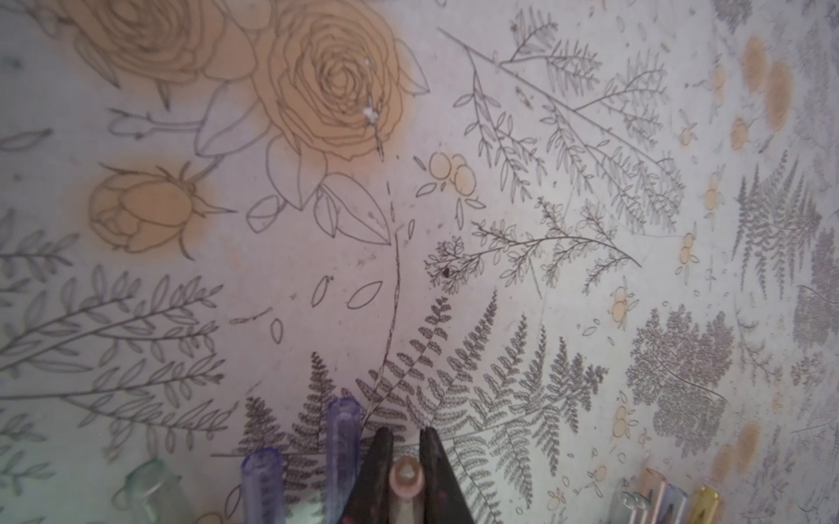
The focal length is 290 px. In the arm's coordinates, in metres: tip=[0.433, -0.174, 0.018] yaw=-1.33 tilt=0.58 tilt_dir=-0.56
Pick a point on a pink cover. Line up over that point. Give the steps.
Pink cover: pixel (405, 474)
Going straight down, the gripper lands at: (403, 430)
Gap right in the picture ≈ -0.010 m
Gap up in the picture ≈ 0.005 m (as if seen from straight overhead; perspective puts the point's pixel below the landing spot)
Picture right, in the arm's axes = (cos(yaw), sin(yaw)) = (cos(-1.33), sin(-1.33)) = (0.238, -0.971)
Picture up, in the arm's axes = (-sin(yaw), cos(yaw)) = (0.971, 0.238)
Move = gap right · picture right + gap up · picture up = -0.010 · (0.238, -0.971) + 0.005 · (0.971, 0.238) = (0.002, 0.011) m
Target = tip + move = (0.433, -0.174) + (0.002, 0.011) = (0.435, -0.163) m
Distance to move = √(0.002² + 0.011²) = 0.011 m
Already lined up (within 0.02 m)? 0.011 < 0.02, so yes
